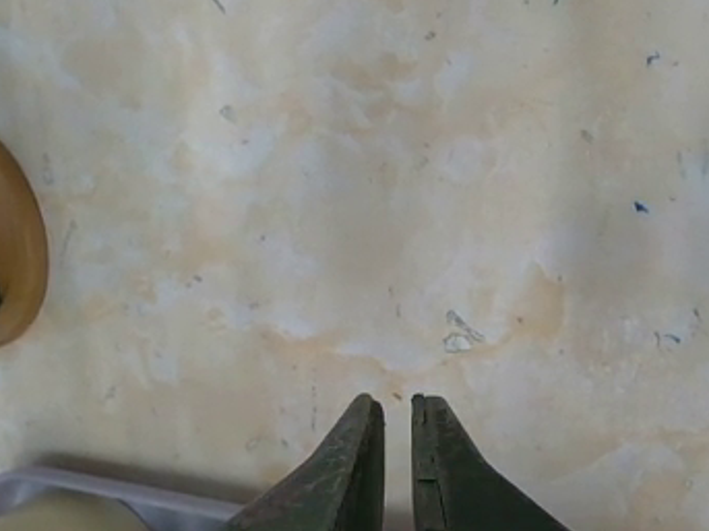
lens-to-spot at pixel <77, 436> distance: 311 mm.
the spot at pixel <172, 494> z-depth: 284 mm.
the spot at pixel <77, 436> distance from the spot at pixel <331, 313>: 128 mm.
the spot at pixel <689, 482> range from camera: 205 mm.
